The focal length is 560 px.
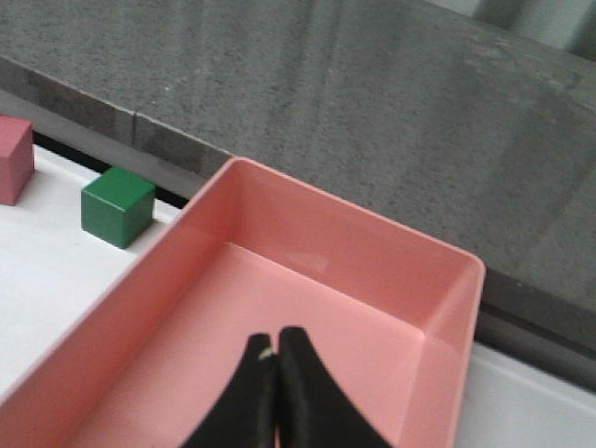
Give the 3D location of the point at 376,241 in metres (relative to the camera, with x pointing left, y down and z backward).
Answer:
(-0.068, 0.015, -0.491)

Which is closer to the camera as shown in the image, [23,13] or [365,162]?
[365,162]

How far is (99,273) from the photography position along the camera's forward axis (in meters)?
0.49

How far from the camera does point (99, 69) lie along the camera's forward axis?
22.03 inches

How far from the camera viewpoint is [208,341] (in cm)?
46.2

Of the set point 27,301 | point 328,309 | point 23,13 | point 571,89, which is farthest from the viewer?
point 571,89

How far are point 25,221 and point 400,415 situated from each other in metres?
0.38

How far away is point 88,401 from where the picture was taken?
0.39m

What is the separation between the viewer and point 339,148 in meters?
0.57

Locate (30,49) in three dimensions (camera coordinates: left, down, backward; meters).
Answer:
(0.268, -0.174, -0.554)

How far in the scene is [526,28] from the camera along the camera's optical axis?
3.259 feet

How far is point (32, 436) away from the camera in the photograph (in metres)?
0.33

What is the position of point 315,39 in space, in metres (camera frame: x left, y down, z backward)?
(-0.023, -0.246, -0.752)

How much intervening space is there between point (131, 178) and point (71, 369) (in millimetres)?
224

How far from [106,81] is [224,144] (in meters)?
0.14

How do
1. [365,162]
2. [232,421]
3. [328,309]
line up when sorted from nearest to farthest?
[232,421]
[328,309]
[365,162]

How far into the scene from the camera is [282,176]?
488mm

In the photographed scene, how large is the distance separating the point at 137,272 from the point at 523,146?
48.7 cm

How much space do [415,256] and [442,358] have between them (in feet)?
0.29

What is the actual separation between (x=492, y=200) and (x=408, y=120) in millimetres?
142

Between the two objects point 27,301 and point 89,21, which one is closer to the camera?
point 27,301

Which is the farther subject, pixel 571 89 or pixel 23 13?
pixel 571 89

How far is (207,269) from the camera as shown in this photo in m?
0.52
